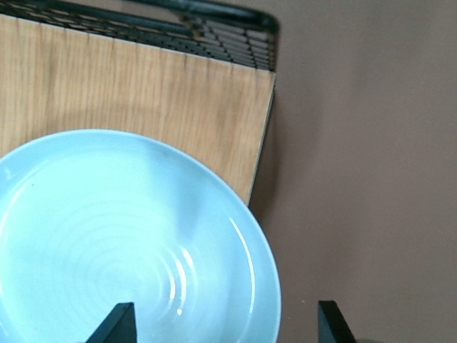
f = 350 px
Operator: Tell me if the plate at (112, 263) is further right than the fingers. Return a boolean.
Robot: false
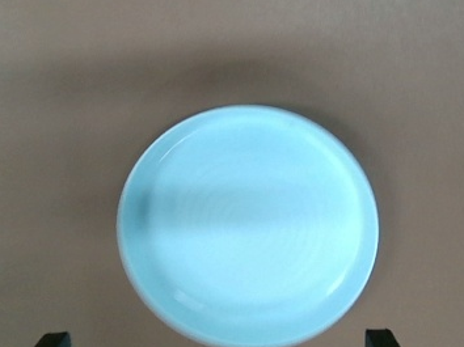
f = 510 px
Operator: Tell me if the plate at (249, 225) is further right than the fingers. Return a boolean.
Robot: true
